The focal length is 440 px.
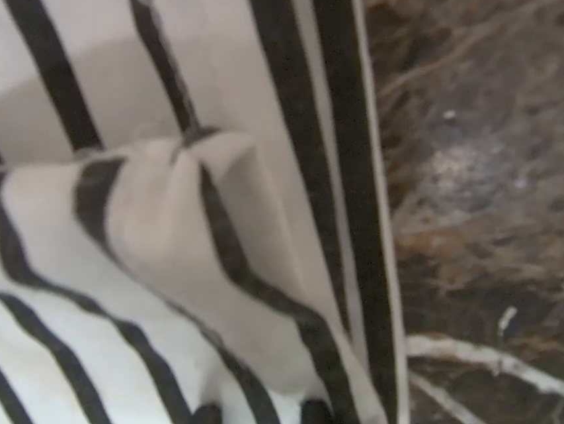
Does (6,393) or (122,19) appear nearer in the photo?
(122,19)

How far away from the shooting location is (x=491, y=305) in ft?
0.278

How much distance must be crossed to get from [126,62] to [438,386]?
3.30 inches

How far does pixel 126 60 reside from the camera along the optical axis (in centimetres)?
6.2

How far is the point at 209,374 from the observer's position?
0.308 feet

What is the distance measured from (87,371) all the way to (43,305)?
0.019 meters

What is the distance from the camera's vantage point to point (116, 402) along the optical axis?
102 millimetres

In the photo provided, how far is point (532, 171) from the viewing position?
71 millimetres

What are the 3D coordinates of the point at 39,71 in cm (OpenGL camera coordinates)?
(-3.6, 2.0, -6.3)

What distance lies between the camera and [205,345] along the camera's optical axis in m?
0.090

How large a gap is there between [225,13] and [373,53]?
21 mm

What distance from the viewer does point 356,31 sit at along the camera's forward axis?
0.060m

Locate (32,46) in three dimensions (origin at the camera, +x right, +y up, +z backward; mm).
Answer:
(-36, 22, -61)

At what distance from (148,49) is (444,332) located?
2.81 inches

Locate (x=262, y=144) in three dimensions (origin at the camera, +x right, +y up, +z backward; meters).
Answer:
(-0.003, 0.010, -0.067)

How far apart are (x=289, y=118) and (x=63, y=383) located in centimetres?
7.9

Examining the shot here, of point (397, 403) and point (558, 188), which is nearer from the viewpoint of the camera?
point (558, 188)

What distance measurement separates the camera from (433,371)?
0.310ft

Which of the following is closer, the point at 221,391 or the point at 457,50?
the point at 457,50

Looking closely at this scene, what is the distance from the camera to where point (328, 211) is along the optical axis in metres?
0.074
